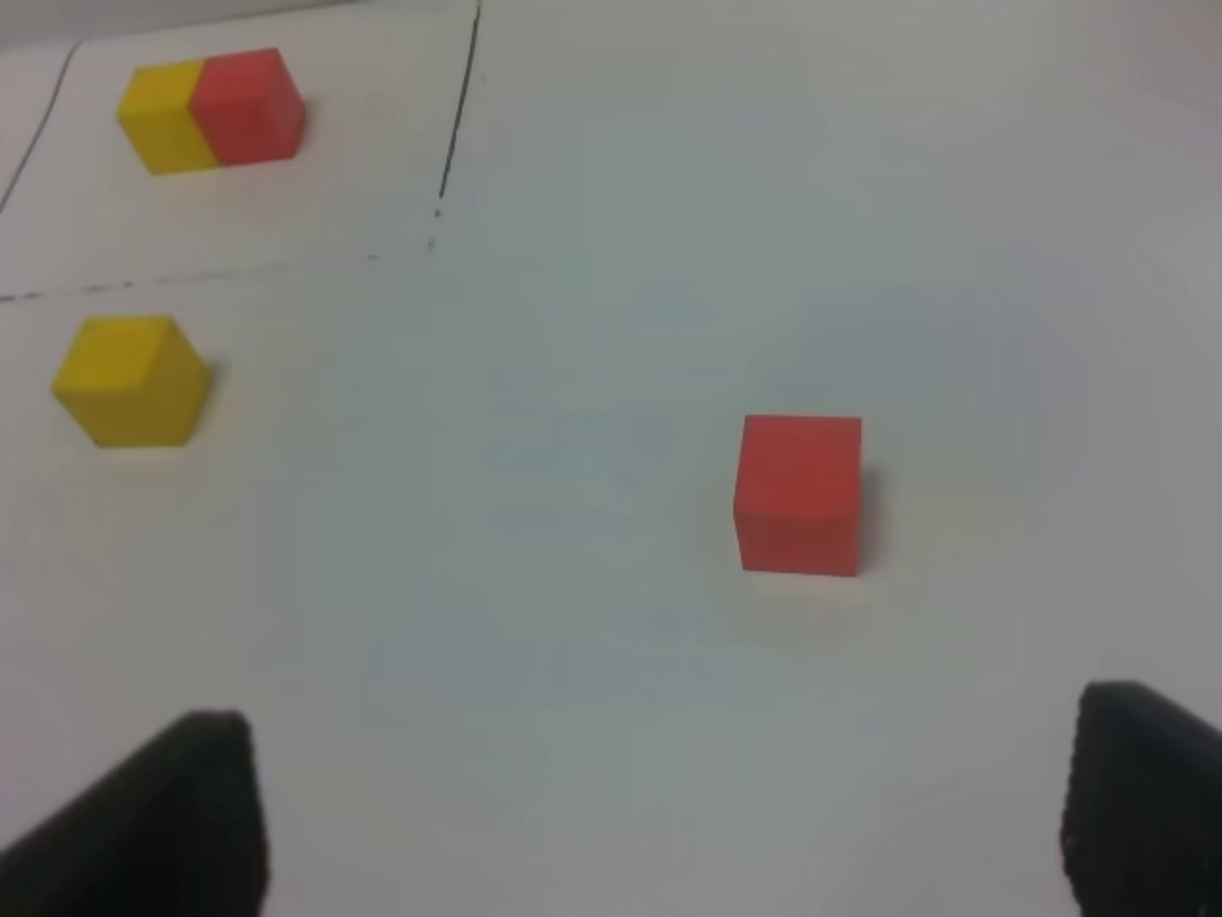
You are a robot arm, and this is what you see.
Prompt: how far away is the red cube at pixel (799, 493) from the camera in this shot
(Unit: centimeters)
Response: 37.0 centimeters

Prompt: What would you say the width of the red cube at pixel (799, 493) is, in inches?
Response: 1.6 inches

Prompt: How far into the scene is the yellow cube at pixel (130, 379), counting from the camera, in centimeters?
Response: 46.7 centimeters

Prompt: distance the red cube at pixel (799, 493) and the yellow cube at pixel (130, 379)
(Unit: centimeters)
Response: 27.5 centimeters

